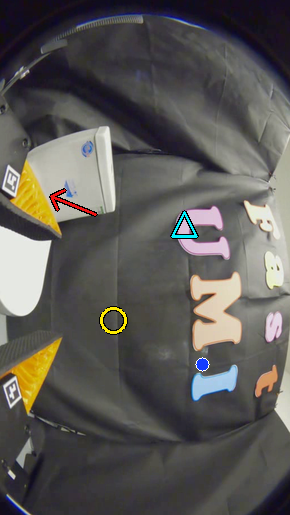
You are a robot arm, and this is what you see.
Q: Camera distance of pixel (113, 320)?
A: 776 millimeters
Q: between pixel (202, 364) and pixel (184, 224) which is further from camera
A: pixel (184, 224)
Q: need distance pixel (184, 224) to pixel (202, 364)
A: 670 millimeters
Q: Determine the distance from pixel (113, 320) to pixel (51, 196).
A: 615 millimeters
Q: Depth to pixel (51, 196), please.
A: 621 millimeters
